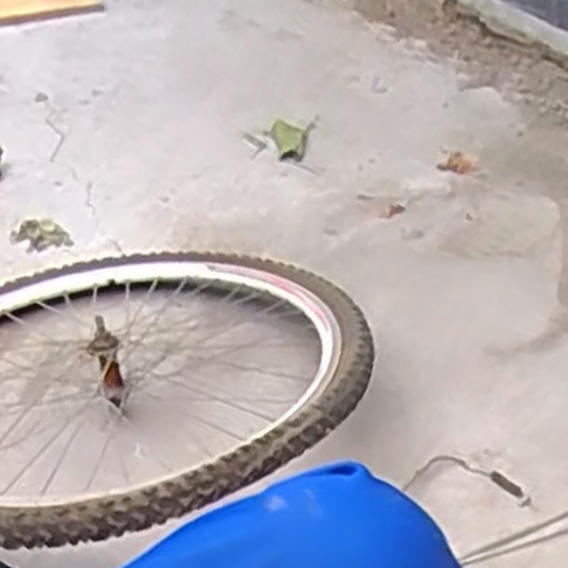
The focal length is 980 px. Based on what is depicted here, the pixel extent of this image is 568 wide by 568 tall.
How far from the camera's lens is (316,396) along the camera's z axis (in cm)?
106.9

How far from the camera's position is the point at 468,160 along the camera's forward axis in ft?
5.810

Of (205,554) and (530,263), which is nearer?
(205,554)

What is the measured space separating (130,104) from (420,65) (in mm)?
608

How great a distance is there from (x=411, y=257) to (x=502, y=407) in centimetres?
36.5

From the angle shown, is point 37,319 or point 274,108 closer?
point 37,319

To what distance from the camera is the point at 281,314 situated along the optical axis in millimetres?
1350

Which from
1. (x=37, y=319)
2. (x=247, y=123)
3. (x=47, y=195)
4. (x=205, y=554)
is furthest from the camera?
(x=247, y=123)

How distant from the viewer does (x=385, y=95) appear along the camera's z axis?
77.58 inches

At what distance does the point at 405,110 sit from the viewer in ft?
6.292

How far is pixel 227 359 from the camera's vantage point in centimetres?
120.8

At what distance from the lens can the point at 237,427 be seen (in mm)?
1077

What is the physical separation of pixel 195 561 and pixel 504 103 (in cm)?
174.7

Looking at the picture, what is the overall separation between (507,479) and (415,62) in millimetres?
1230

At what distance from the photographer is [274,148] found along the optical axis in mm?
1850

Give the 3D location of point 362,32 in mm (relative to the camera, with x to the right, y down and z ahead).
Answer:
(182, -573, 2317)

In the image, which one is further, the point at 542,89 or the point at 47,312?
the point at 542,89

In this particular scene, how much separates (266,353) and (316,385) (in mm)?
133

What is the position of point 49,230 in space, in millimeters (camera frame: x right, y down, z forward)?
(-372, -82, 1618)

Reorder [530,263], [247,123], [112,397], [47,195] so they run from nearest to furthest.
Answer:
[112,397] → [530,263] → [47,195] → [247,123]

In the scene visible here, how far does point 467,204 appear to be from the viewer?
5.438 feet

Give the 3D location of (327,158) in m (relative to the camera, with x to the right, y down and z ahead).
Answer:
(0.081, -0.225, 1.805)

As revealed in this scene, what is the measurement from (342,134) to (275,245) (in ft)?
1.281
